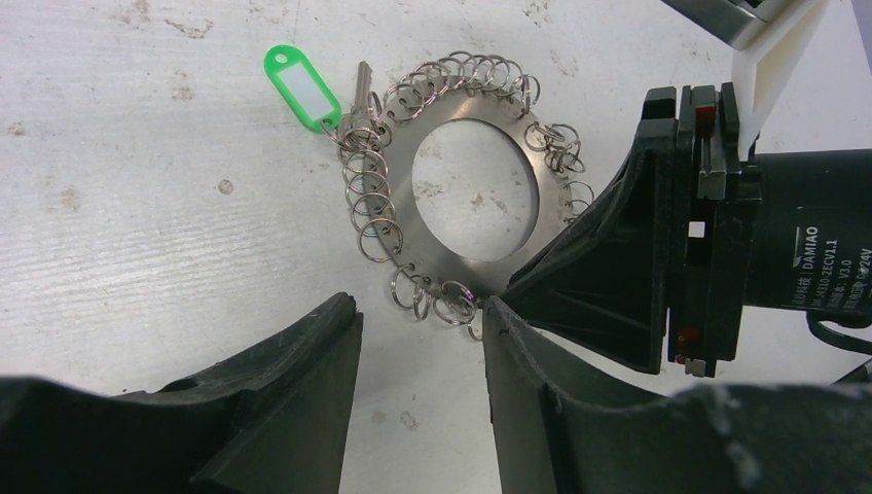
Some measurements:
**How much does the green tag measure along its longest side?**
About 49 millimeters

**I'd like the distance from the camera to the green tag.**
About 225 millimeters

